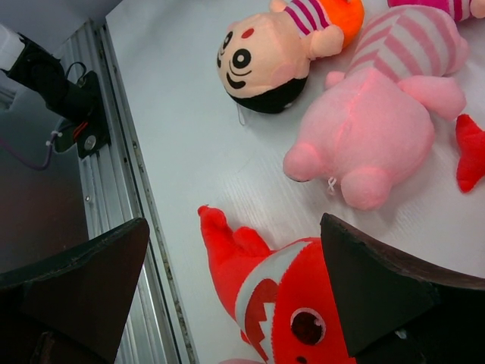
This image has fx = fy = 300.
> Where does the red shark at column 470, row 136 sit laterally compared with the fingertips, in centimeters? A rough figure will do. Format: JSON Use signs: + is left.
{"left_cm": -20}
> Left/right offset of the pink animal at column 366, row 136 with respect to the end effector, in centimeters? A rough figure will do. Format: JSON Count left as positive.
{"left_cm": -10}
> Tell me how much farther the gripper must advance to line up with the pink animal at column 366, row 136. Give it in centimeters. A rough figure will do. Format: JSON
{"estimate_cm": 10}
